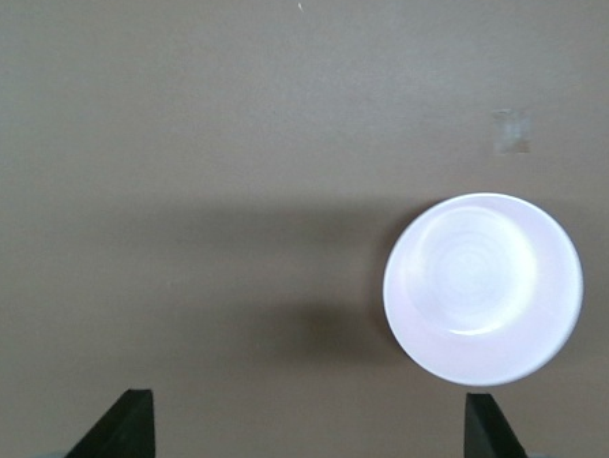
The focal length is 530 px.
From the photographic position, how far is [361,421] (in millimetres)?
384

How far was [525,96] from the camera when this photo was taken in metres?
0.335

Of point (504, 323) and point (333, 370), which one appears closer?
point (504, 323)

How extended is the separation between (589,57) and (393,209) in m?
0.163

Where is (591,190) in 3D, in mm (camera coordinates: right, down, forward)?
(195, -26, 342)

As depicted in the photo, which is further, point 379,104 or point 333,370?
point 333,370

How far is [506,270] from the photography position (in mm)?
354

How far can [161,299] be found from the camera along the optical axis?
381mm

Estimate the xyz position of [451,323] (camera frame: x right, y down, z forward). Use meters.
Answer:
(0.102, 0.066, 0.363)

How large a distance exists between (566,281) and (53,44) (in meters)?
0.371

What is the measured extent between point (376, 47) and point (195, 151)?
140 millimetres

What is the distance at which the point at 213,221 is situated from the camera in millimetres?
368

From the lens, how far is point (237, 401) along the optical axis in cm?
39.0

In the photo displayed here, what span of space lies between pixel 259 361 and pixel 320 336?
48mm

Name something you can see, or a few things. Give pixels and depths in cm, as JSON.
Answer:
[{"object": "pink bowl", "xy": [482, 289], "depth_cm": 35.8}]

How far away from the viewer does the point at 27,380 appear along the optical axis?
15.81 inches

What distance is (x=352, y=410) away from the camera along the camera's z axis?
1.258 ft

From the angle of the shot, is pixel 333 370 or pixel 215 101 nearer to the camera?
pixel 215 101
